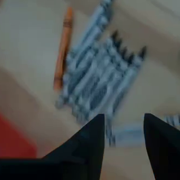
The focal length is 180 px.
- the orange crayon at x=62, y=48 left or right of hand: Left.
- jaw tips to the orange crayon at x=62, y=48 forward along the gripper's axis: 4.0 in.
